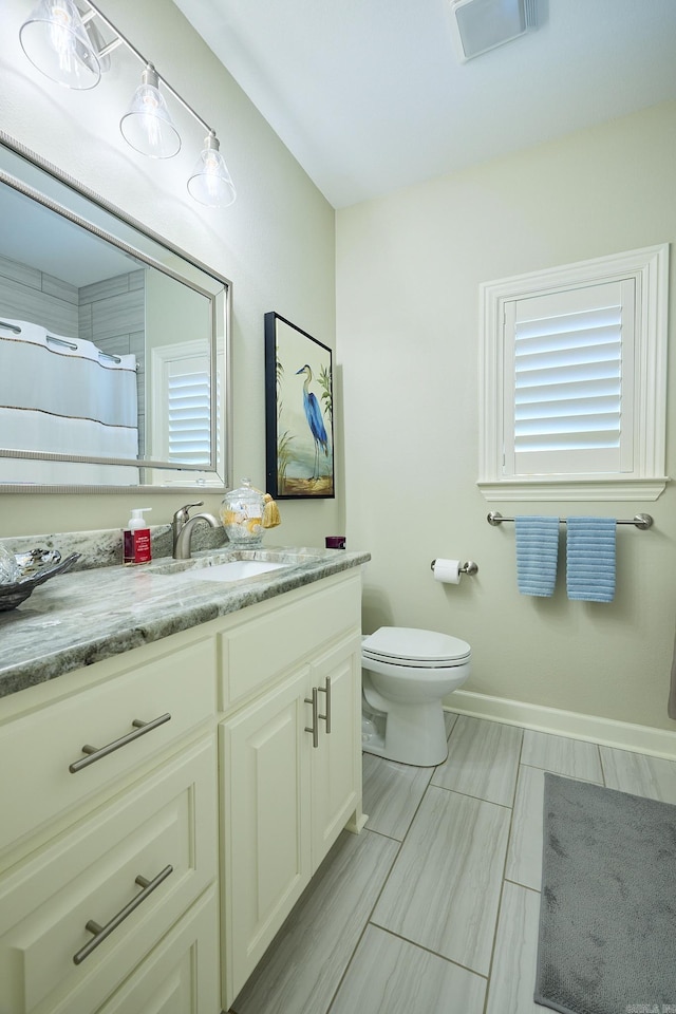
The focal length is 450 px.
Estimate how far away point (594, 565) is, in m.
1.868
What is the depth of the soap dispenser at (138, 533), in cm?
120.7
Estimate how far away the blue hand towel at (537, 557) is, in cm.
196.6
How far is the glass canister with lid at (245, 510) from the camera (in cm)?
153.7
